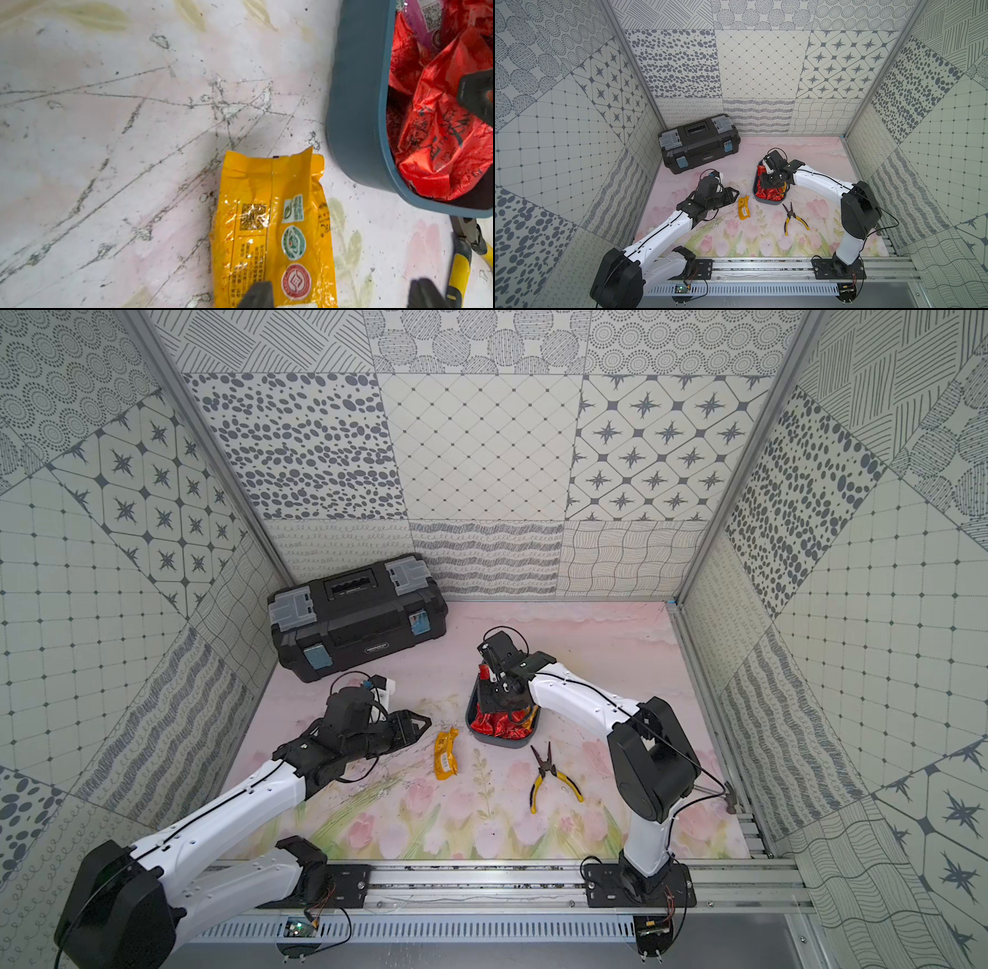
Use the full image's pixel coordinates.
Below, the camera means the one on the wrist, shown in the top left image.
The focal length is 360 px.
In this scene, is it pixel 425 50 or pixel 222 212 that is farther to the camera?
pixel 425 50

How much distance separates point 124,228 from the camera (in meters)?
0.20

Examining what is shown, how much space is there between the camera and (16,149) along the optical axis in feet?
0.58

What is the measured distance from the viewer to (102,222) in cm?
19.1

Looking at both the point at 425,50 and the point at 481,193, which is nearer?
the point at 425,50

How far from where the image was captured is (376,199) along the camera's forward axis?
0.27 m

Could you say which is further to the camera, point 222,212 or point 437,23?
point 437,23

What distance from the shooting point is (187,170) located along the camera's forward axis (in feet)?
0.68

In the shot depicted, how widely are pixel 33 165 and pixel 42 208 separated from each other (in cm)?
1.8

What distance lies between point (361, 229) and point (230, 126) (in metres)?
0.12

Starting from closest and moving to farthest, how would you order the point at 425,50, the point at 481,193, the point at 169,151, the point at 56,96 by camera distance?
the point at 56,96
the point at 169,151
the point at 425,50
the point at 481,193

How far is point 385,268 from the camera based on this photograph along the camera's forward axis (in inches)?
10.75

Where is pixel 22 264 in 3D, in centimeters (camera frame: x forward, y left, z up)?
(18.0, 8.5, -3.9)

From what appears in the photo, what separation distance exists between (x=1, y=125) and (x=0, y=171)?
0.056ft

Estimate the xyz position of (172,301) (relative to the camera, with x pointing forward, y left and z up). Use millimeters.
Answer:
(206, 33, -67)

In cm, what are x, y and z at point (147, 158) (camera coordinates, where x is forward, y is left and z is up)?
(19.9, 4.6, 0.0)

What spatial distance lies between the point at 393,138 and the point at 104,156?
0.16 m

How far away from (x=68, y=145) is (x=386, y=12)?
0.561ft

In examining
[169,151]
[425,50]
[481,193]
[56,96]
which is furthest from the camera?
[481,193]

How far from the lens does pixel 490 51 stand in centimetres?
20.0

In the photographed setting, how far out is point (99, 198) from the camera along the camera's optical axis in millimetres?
190

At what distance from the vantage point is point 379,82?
0.619 feet
